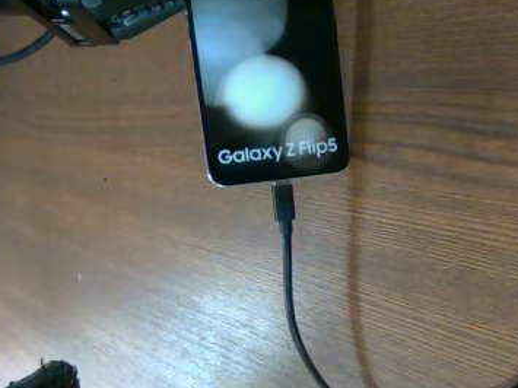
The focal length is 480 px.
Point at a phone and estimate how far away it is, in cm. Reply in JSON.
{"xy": [261, 12], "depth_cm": 22.0}
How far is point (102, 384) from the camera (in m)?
0.424
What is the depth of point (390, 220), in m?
0.237
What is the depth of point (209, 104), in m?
0.223
